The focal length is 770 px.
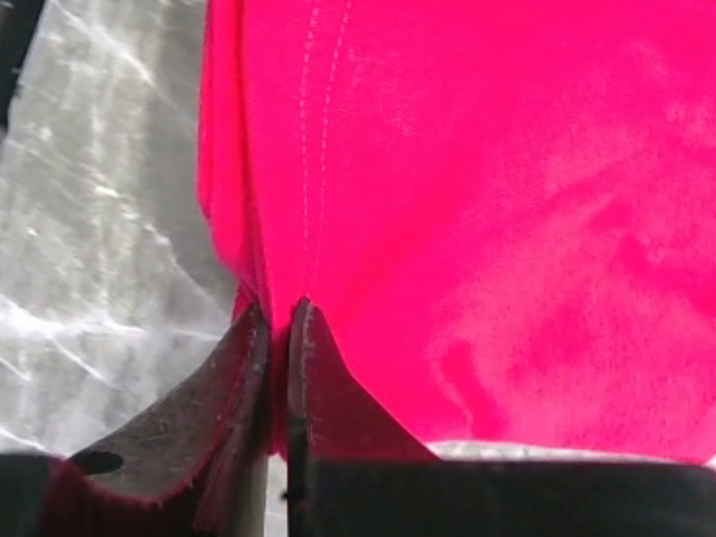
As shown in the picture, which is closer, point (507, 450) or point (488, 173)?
point (488, 173)

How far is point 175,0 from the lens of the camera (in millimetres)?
159

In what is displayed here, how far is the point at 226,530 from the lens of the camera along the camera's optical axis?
6.8 centimetres

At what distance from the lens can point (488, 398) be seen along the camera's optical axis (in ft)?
0.609

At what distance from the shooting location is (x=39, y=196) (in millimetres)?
165

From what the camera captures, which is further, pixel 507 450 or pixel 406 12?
pixel 507 450

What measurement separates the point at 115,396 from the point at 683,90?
0.497ft

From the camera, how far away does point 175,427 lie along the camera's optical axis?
0.286 feet

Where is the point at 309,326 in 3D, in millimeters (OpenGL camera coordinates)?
(-8, -10, -130)

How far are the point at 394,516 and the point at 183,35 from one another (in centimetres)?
14.8

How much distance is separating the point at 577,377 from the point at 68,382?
12.2 cm

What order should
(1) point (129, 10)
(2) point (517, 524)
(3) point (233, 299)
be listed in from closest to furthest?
(2) point (517, 524), (1) point (129, 10), (3) point (233, 299)

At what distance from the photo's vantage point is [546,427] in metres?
0.191

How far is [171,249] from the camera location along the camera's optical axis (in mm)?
174

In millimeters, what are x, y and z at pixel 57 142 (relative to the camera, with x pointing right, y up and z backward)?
(-66, 28, -162)

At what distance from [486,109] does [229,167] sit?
0.192ft

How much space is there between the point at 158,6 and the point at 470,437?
0.124 m

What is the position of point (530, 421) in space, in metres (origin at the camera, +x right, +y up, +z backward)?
(0.042, -0.037, -0.190)

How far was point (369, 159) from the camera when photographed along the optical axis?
6.66 inches

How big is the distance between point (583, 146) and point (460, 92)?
32 mm

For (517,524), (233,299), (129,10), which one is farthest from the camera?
(233,299)

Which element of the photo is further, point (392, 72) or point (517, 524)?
point (392, 72)

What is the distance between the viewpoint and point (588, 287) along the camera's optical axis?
0.617 ft
